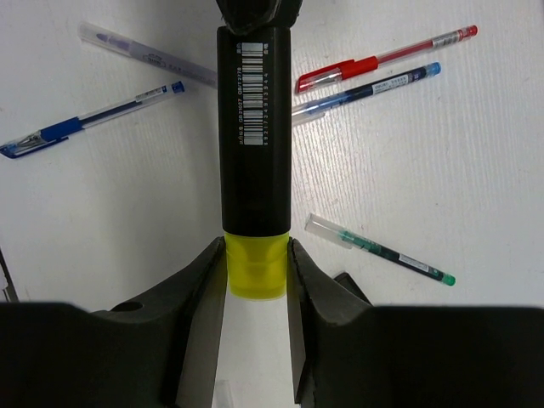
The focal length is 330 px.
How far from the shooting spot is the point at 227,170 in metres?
0.121

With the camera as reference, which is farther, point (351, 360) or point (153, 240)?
point (153, 240)

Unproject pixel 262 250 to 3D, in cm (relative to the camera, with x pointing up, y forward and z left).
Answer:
(-1.6, 13.0, 0.4)

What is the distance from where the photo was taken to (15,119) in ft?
0.836

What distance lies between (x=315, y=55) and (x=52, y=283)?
11.30 inches

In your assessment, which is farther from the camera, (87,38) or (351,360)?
(87,38)

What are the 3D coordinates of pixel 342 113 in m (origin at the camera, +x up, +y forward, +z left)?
(0.077, 0.269, -0.057)

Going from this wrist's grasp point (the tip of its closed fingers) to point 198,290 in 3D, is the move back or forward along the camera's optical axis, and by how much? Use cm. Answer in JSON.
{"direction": "back", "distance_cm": 6.1}

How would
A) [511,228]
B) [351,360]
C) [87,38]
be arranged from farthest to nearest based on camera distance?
[511,228], [87,38], [351,360]

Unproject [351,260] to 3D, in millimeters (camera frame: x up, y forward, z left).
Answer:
(-45, 290, -69)

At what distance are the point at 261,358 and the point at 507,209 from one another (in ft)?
0.842

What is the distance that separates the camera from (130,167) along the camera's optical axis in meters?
0.266

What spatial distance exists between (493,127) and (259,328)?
265mm

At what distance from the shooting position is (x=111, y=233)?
0.899 ft

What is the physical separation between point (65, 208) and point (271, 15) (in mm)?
250

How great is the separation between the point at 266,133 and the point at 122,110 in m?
0.190

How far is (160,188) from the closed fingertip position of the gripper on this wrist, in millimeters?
151

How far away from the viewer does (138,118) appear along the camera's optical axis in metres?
0.261

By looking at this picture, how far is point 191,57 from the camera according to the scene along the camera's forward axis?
0.255m

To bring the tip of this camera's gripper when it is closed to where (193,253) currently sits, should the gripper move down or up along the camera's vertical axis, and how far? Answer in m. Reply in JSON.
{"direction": "down", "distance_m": 0.021}

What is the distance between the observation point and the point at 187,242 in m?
0.279

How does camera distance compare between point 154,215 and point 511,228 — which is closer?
point 154,215

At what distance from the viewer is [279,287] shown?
14.0cm

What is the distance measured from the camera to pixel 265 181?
12.1 centimetres

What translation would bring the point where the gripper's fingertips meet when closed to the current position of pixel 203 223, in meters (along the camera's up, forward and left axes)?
(0.004, 0.128, 0.051)

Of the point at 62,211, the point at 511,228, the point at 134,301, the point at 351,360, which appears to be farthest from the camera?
the point at 511,228

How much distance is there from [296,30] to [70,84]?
179 mm
